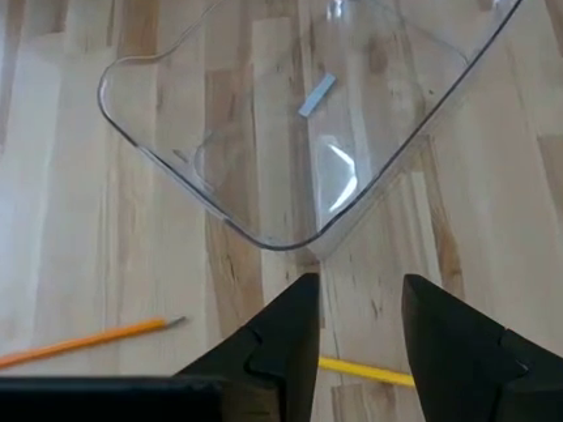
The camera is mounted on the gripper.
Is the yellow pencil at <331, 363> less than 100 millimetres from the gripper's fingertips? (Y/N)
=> N.
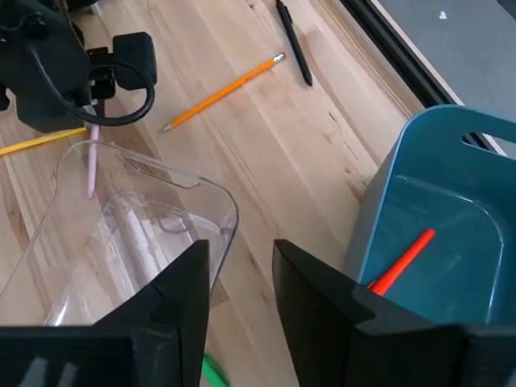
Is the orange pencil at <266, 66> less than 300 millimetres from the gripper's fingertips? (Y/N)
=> N.
